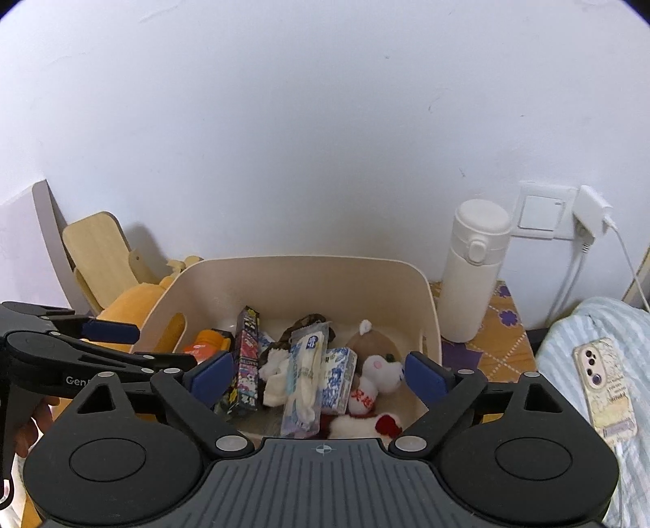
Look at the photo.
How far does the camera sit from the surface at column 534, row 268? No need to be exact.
393mm
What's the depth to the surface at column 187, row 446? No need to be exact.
51mm
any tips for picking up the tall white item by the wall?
Grip it around the middle of its body and keep it upright as you lift.
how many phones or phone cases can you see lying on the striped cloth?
There is one on the striped cloth.
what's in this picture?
A robot gripper faces a beige bin of plush toys and small packets against a white wall, with a bottle, a plugged-in charger and a striped cloth to the right.
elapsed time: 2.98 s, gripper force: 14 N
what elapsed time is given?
2.98 s
